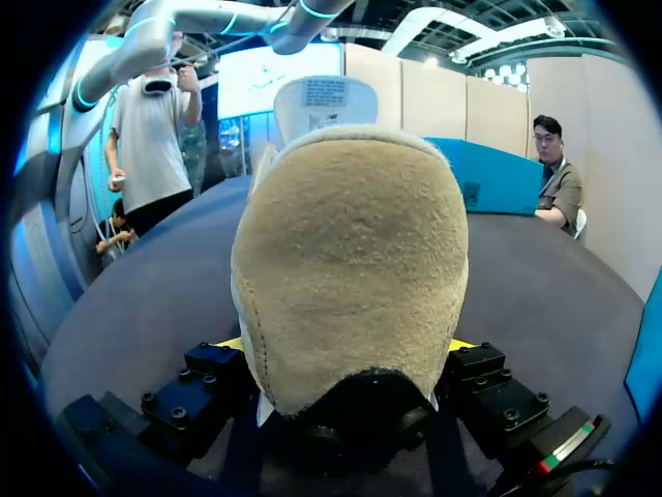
| more distant: the spot at pixel (482, 211) or the spot at pixel (370, 278) | the spot at pixel (482, 211) |
| the spot at pixel (293, 75) camera depth | 1307 millimetres |
| depth at the spot at pixel (246, 173) | 1881 millimetres |
